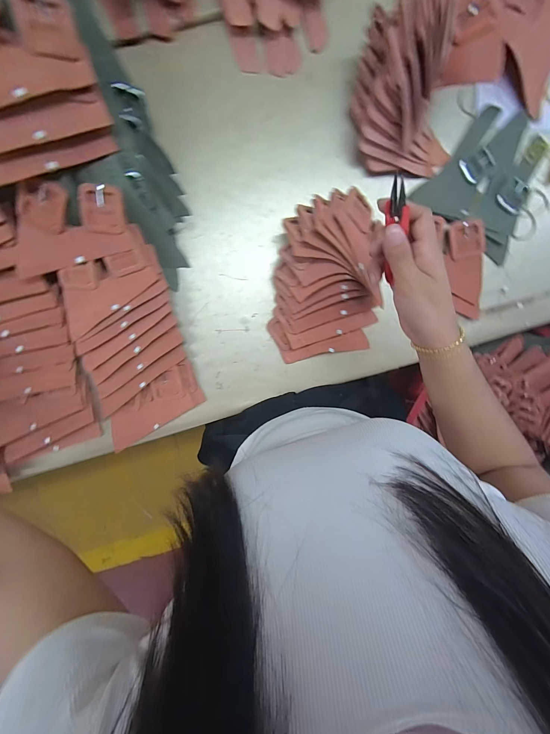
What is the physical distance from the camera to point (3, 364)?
40.8 cm

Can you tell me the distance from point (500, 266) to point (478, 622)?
485 mm

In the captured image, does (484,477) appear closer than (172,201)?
Yes

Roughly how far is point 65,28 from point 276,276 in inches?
12.36

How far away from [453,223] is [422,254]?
229 mm

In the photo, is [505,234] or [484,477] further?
[505,234]

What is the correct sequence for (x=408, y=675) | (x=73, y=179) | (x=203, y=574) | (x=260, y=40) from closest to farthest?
(x=408, y=675), (x=203, y=574), (x=73, y=179), (x=260, y=40)

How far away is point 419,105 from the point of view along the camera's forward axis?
1.143 feet

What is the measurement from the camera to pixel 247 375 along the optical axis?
0.463 metres

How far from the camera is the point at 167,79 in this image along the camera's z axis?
0.392m

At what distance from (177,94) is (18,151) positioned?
0.219 m

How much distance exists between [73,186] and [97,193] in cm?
2.5

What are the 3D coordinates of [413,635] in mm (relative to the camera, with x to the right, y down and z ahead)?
(72, 139, 153)

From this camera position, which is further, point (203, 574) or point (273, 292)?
point (273, 292)

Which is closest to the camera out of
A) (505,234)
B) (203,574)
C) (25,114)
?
(203,574)

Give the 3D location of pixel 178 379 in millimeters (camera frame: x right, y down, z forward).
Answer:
(-145, 18, 443)

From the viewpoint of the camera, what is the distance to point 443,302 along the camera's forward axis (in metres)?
0.273

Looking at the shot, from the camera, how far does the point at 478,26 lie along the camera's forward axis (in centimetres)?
34.0

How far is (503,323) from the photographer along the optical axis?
469 millimetres

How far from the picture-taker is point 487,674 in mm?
135

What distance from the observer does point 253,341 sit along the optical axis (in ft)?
1.498

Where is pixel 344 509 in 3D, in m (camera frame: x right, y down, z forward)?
(0.050, 0.104, 0.214)

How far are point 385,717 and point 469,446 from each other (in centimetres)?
26.8
